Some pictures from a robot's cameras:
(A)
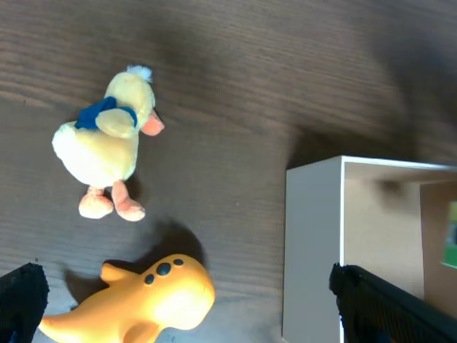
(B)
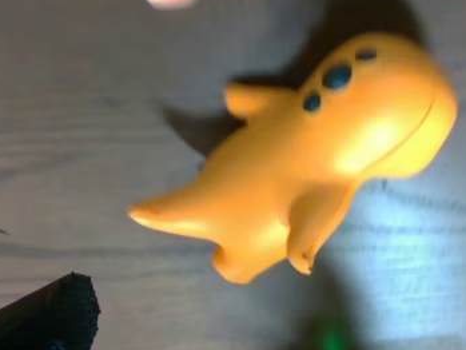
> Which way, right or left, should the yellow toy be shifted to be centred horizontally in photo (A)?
right
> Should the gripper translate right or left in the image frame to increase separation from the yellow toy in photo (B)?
left
